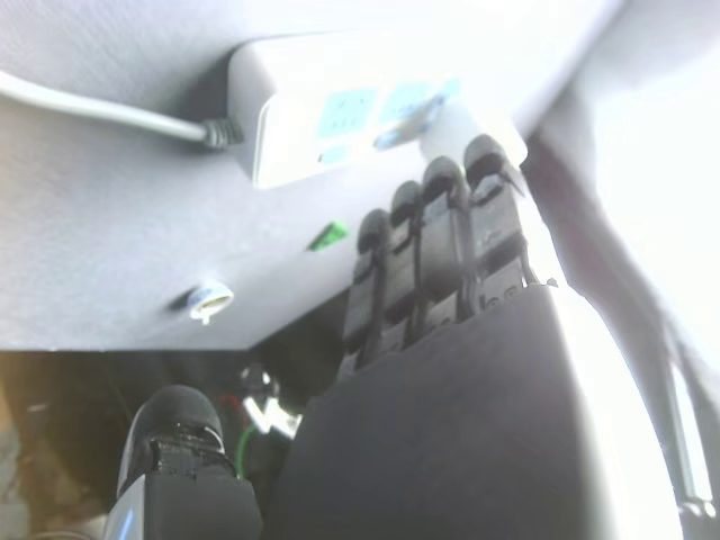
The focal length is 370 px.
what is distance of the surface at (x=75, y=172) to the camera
165 mm.
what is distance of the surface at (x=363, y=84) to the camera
181 mm.
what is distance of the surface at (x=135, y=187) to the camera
195 mm.
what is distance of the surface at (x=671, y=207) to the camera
483 mm.
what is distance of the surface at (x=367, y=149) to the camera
240 mm.
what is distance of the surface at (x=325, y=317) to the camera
807 mm.
